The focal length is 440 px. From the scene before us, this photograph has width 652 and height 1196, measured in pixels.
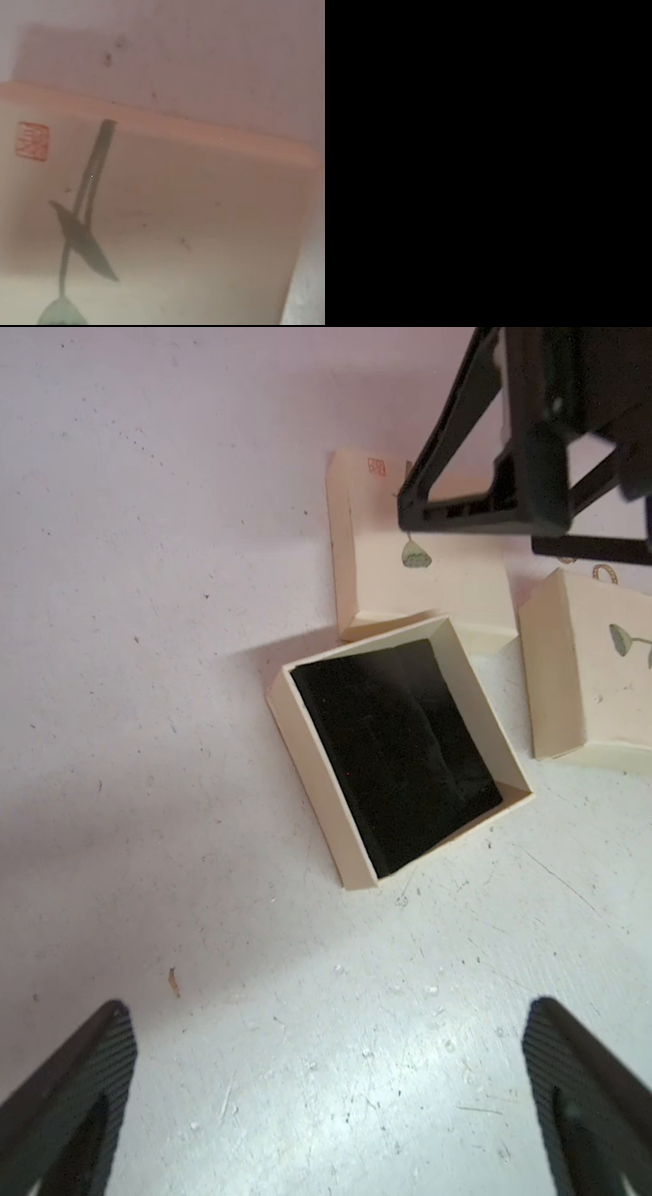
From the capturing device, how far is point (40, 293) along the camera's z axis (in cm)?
12.3

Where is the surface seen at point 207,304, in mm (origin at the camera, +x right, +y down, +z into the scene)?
(11, 34, 116)

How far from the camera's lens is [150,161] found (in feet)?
0.363

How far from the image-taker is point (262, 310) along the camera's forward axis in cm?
11.4

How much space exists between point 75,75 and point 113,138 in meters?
0.030

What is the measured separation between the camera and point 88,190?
0.376ft

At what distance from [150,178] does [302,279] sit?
0.058m

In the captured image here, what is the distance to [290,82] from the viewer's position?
12.3 centimetres

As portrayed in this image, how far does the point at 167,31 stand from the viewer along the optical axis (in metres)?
0.124

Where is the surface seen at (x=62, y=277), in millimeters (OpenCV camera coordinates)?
(-28, 29, 121)

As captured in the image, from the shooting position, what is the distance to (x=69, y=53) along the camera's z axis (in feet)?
0.422

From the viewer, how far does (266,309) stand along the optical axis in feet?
0.374

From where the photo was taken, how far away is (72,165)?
0.374 feet

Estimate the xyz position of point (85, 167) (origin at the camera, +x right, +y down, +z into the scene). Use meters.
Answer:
(-0.021, 0.001, 0.113)
